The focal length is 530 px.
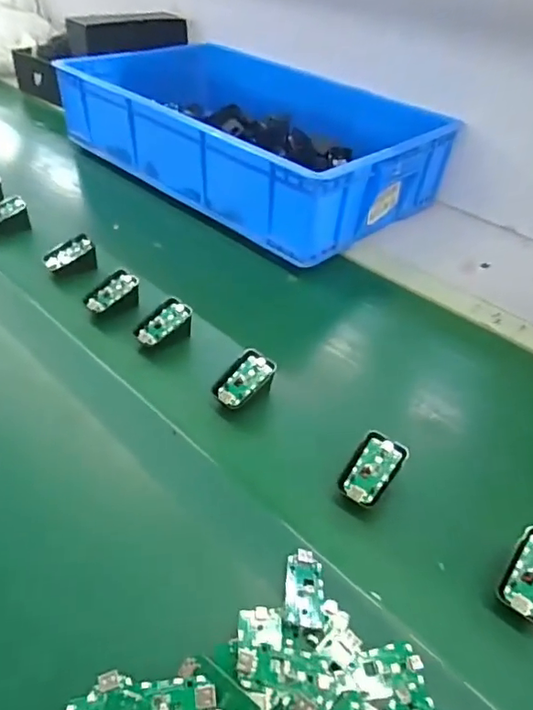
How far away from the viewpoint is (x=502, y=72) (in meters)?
0.908

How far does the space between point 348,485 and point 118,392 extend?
27.4 cm

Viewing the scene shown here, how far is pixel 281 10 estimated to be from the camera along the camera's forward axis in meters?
1.150

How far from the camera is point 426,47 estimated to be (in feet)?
3.333

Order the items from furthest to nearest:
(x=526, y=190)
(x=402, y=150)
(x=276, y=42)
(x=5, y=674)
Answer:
(x=276, y=42)
(x=526, y=190)
(x=402, y=150)
(x=5, y=674)

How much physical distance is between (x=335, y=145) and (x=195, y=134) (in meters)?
0.351

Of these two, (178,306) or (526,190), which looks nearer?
(178,306)

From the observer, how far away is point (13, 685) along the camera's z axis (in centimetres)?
44.0

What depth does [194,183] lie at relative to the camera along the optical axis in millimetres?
841

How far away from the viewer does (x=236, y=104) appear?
1.137 metres

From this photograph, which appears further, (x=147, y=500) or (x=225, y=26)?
(x=225, y=26)

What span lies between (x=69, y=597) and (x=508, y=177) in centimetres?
93.1

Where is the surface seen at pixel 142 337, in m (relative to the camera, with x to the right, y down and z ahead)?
(-0.147, -0.021, 0.625)

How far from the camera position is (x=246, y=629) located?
383mm

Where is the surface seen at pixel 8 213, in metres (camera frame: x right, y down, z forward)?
(-0.390, -0.214, 0.797)

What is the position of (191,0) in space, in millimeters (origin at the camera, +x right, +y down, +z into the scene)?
(-172, -816, 1214)

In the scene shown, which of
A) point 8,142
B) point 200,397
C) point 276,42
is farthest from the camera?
point 8,142

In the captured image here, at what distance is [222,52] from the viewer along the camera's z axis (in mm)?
1098

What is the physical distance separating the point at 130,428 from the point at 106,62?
2.772 feet

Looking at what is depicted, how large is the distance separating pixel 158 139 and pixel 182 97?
327mm

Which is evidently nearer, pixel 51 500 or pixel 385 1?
pixel 51 500

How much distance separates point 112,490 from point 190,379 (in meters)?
0.154

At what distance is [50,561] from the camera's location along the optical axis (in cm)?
49.0
